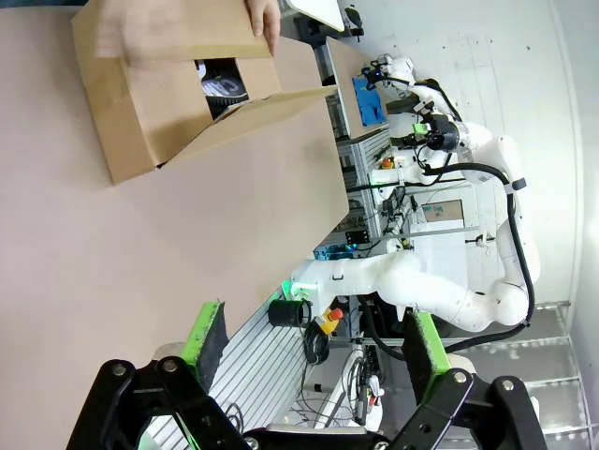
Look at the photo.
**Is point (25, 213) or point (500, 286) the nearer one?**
point (25, 213)

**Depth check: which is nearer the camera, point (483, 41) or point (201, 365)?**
point (201, 365)

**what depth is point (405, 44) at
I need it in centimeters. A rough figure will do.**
294

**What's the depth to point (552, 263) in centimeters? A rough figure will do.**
306

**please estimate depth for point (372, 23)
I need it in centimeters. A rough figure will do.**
298

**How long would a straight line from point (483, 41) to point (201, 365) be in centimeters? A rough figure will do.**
363

